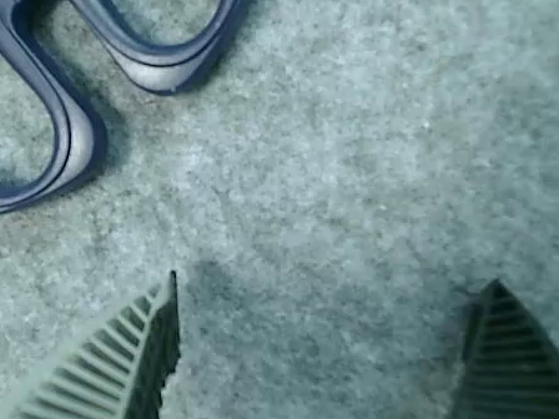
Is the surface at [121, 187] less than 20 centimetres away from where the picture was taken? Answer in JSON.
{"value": true}
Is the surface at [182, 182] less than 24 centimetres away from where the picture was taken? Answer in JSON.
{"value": true}
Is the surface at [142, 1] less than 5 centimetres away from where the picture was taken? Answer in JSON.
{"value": false}
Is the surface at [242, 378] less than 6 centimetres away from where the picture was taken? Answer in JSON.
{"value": false}
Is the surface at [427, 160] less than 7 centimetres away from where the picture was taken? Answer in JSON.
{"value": false}
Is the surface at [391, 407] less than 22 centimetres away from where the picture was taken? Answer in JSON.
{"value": true}
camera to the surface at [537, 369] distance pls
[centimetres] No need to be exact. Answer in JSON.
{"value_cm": 9}
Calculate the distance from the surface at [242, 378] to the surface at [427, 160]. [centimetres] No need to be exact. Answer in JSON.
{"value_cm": 6}
